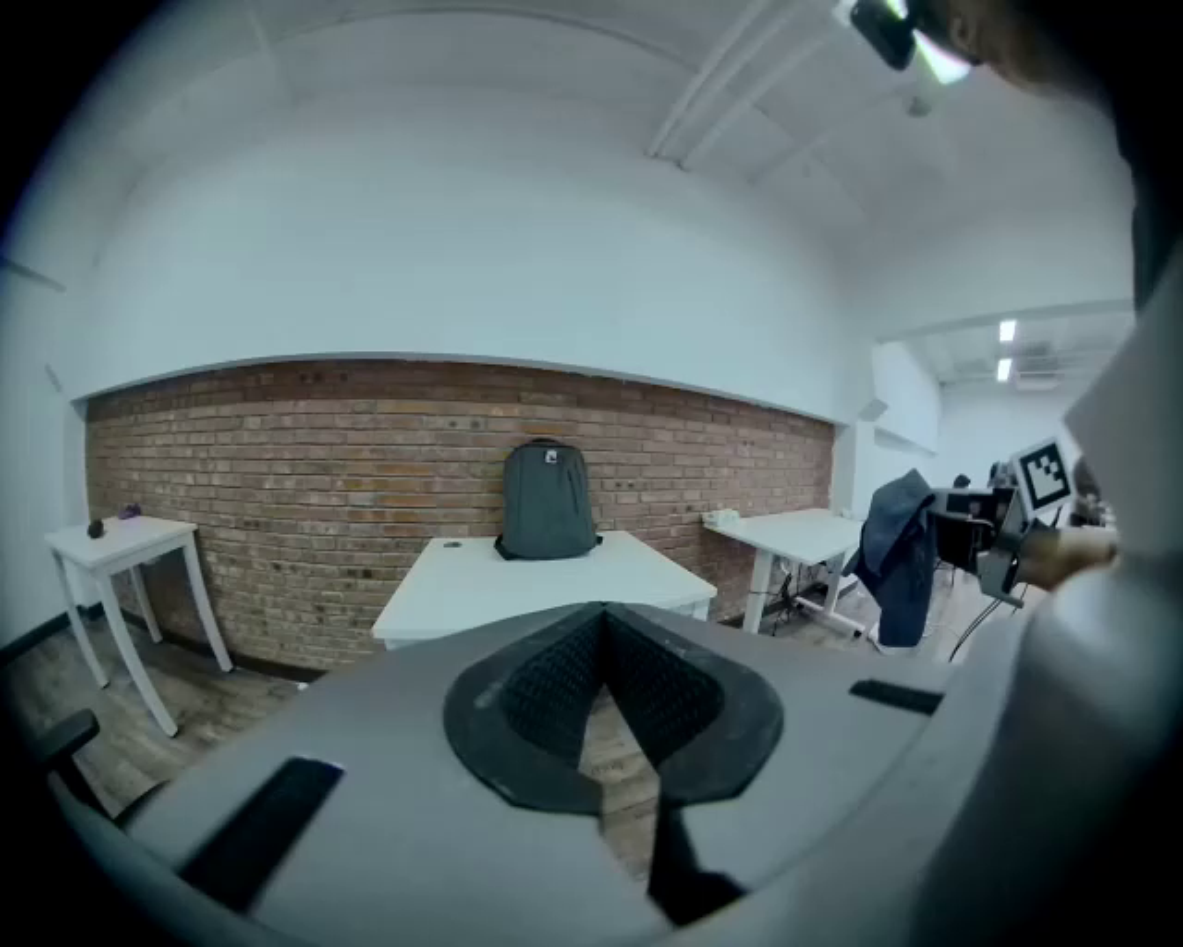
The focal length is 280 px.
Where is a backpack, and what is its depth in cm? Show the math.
Position in the image: (548, 507)
Edge pixels: (505, 499), (588, 499)
Size in pixels = 588 - 505 = 83 px
True size ~ 27.1 cm
Distance = focal length * true size / size in pixels = 280 * 27.1 / 83 = 91.4 cm
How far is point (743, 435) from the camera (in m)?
1.447
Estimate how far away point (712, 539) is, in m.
1.410
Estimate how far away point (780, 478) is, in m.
1.583
